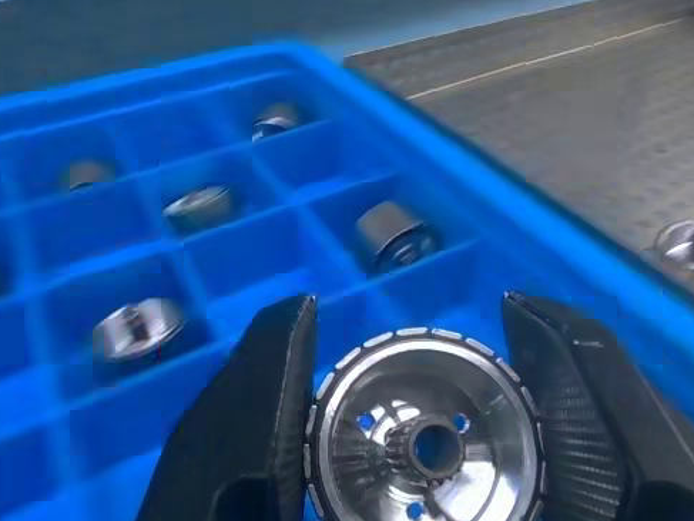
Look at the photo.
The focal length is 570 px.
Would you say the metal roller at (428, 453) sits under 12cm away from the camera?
Yes.
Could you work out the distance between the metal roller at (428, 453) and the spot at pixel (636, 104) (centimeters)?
~38.0cm
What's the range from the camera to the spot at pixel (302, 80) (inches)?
12.4in from the camera.
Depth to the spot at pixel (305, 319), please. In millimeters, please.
It's roughly 100mm from the lens.
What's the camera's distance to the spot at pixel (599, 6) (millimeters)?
The depth is 460mm.
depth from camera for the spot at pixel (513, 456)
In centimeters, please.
The depth is 9.2cm.
